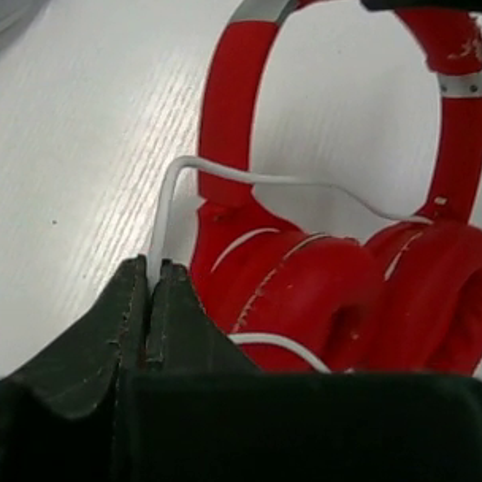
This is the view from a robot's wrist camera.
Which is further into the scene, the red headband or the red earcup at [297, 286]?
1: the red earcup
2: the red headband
2
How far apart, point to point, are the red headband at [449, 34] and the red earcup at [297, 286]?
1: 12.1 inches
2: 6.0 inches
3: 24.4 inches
2
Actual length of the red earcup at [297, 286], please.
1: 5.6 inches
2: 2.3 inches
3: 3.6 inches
2
